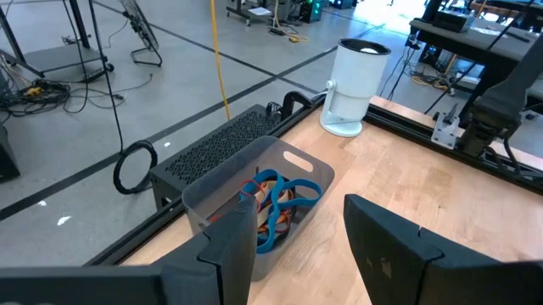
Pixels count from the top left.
Tell me how wide the white cylinder at (362, 55) is. Measure in m. Roughly is fine.
Answer: 0.10 metres
